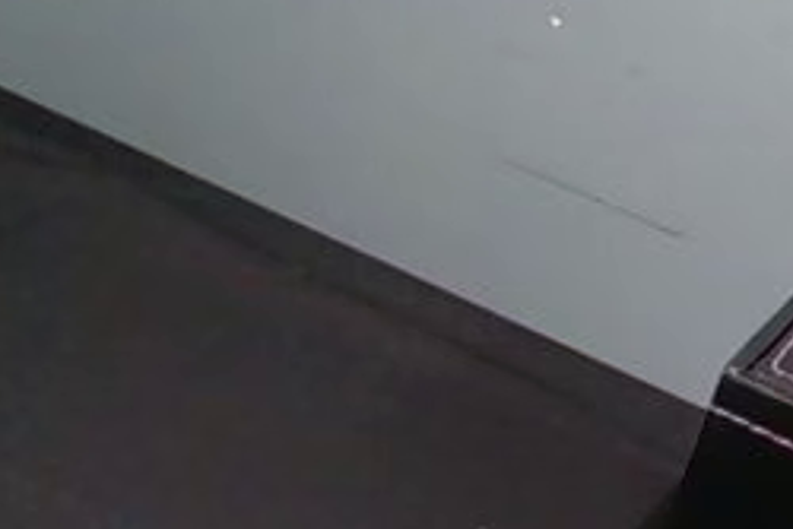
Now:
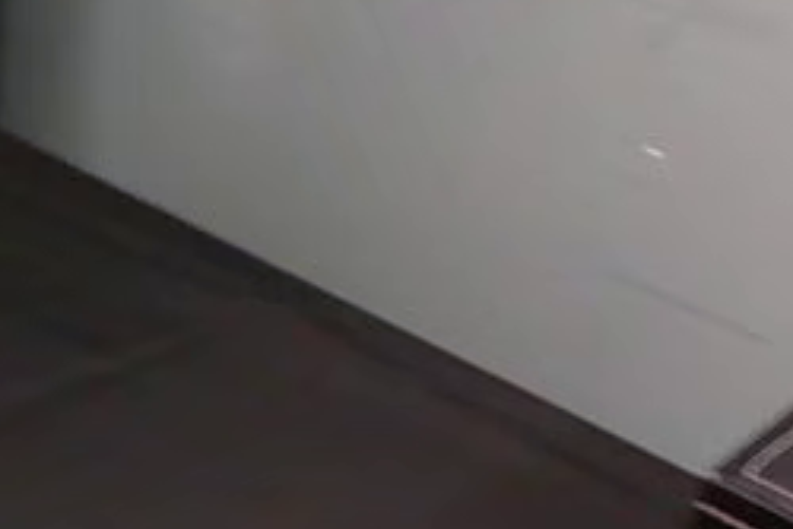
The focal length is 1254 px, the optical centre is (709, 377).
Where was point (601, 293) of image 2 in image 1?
[493, 182]
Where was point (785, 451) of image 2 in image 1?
out of view
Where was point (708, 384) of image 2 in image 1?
[618, 284]
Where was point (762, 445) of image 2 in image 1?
[784, 332]
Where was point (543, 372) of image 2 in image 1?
[427, 273]
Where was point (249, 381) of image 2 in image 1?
[91, 273]
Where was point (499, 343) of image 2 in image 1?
[375, 242]
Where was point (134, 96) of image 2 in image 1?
out of view
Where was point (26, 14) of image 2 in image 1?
out of view
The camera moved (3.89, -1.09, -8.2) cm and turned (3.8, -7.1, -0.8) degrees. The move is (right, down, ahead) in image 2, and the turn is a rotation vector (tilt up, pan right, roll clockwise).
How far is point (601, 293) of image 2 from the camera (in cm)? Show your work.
In image 1: (493, 182)
Lens distortion: small
Corrected for the turn = (493, 182) rotated by (-3.8, 7.1, 0.8) degrees = (654, 267)
Shift in x = 654 - 601 = 53 px
Pixels from centre = 654 - 709 = -55 px
Depth = (focal length × move right - pixels from centre × move ahead) / shift = (1254 × 3.89 - (-55) × (-8.2)) / 53 = (4878.06 - 451) / 53 = 4427.06 / 53 = 83.5 cm
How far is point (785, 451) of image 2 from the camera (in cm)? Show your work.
In image 1: out of view, so can't triangulate
Depth ≈ 38.8 cm
